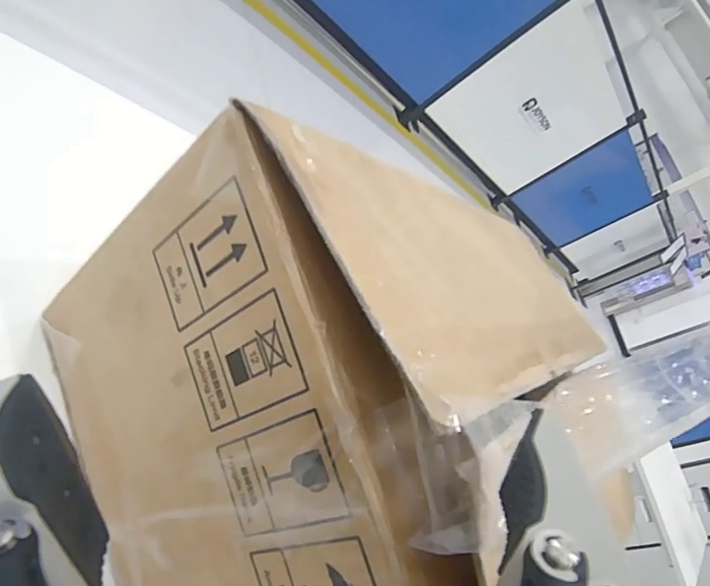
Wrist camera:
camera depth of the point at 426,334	0.15 metres.
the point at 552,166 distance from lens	3.94 metres.
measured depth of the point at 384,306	0.14 metres.
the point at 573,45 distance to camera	3.01 metres.
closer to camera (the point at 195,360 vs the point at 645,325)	The point at 195,360.
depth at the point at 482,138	3.52 metres.
